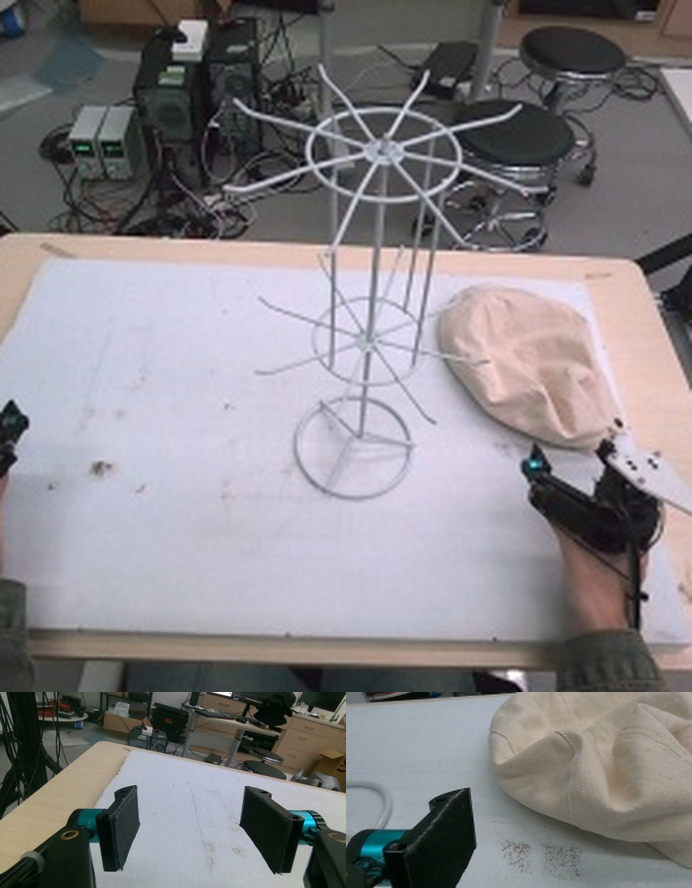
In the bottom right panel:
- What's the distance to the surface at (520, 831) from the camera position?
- 0.188 m
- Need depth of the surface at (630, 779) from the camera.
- 0.132 m
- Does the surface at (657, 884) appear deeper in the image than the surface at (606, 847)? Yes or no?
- no
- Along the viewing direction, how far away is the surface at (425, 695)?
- 2.925 m
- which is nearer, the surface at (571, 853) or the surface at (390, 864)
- the surface at (390, 864)
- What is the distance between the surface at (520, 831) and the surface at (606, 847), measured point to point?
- 0.058 m
